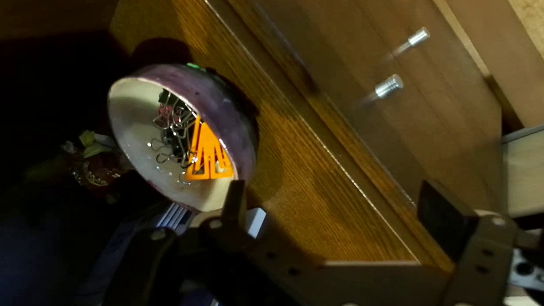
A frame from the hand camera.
**Question:** Let me know the depth of the brown bowl at (200, 91). [inches] Just the number.
**Answer:** 7.2

**Question:** Estimate how far from the lens the surface at (375, 222) is. [inches] Just the number.
**Answer:** 8.7

**Question:** How far apart, point to point, are the brown bowl at (200, 91) and the surface at (344, 35)? [inches] Just the number.
**Answer:** 4.8

**Question:** Does the gap between the lens and the surface at (344, 35) exceed 20 inches? True or false?
**Answer:** False

